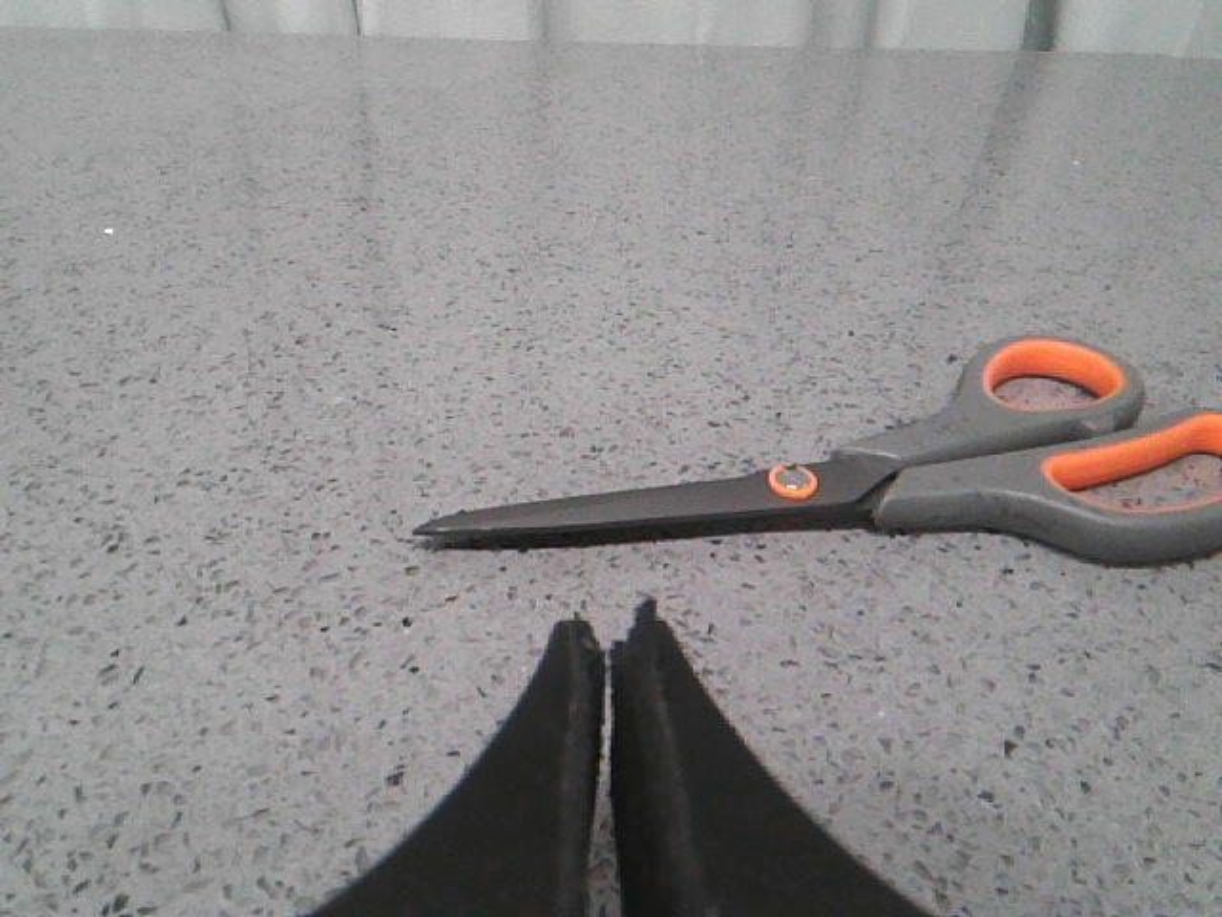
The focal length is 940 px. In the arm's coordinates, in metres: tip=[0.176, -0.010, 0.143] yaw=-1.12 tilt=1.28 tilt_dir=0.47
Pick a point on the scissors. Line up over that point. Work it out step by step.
Scissors: at (860, 488)
Going straight down, the gripper lands at: (611, 875)
Gap right in the picture: about 0.055 m
Gap up in the picture: about 0.083 m
Picture right, in the arm's axes = (cos(yaw), sin(yaw)) = (cos(-1.12), sin(-1.12)) = (0.436, -0.900)
Picture up, in the arm's axes = (-sin(yaw), cos(yaw)) = (0.900, 0.436)
Move = gap right * picture right + gap up * picture up = 0.055 * (0.436, -0.900) + 0.083 * (0.900, 0.436) = (0.099, -0.013) m
Target = tip + move = (0.176, -0.010) + (0.099, -0.013) = (0.275, -0.023) m
Length of the move = sqrt(0.099^2 + (-0.013)^2) = 0.100 m
Lined up already (within 0.02 m)? 0.100 >= 0.02, so no
